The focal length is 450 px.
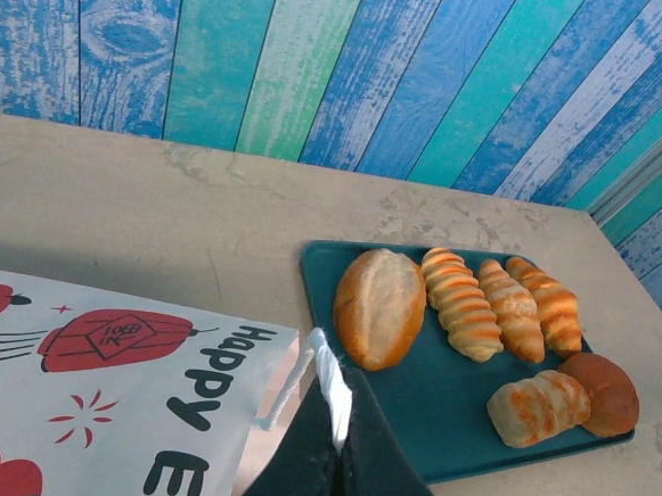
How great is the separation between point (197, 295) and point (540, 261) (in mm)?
530

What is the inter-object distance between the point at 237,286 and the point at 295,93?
0.27 meters

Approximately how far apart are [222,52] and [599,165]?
27.47 inches

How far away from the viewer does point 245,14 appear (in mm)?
487

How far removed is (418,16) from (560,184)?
473mm

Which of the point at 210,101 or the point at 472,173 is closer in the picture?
the point at 210,101

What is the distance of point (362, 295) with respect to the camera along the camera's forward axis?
1.436 feet

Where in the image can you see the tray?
(426, 427)

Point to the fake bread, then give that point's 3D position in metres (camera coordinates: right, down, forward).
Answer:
(378, 307), at (0.046, 0.058, 0.432)

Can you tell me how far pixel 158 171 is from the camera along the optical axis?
52.0 cm

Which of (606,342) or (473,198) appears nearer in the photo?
(606,342)

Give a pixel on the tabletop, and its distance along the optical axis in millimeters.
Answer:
(140, 195), 487 millimeters

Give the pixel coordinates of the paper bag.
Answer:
(105,387)

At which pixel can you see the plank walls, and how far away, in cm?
(311, 57), 54.2 cm

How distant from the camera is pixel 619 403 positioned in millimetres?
478

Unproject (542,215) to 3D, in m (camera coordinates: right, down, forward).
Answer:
(0.384, -0.059, 0.799)

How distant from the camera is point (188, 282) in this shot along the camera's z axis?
0.44 metres

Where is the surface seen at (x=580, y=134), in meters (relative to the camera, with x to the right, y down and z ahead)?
(0.424, -0.193, 0.742)

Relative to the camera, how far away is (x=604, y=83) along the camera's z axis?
2.188ft

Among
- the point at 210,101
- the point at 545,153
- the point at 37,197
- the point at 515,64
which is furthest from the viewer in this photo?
the point at 545,153

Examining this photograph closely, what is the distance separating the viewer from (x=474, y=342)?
477 mm

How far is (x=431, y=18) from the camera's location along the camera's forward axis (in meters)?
0.54
